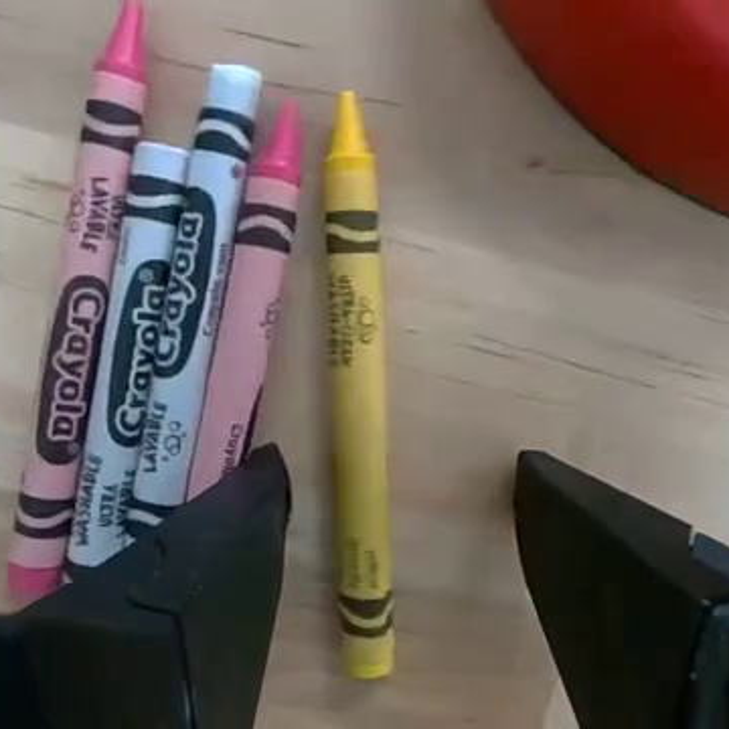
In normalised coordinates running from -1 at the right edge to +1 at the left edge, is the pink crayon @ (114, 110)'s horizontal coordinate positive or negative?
positive

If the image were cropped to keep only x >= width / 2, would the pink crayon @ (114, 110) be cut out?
yes

